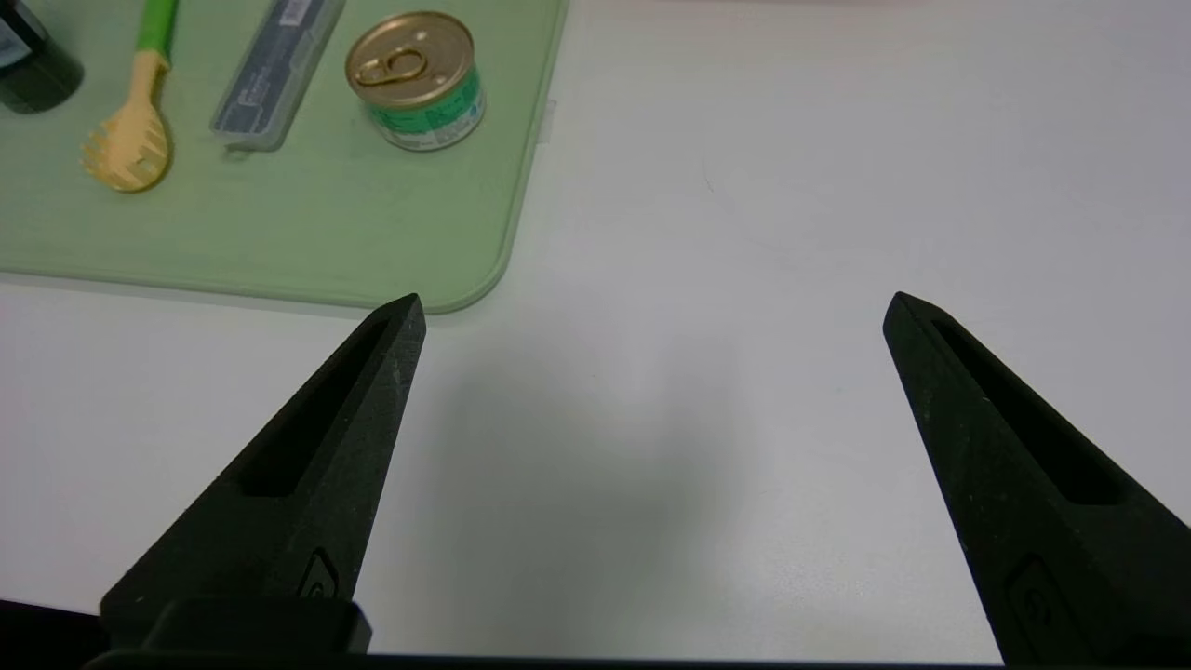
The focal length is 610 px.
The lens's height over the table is 9.8 in.
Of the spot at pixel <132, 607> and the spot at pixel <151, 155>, the spot at pixel <151, 155> is lower.
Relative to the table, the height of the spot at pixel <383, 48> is 1.4 in.
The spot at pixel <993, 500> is 6.4 in above the table.
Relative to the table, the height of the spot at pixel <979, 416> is 6.4 in.
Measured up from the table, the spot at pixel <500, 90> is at 0.0 in.
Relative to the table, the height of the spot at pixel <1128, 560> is 7.0 in.
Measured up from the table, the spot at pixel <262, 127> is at 0.6 in.
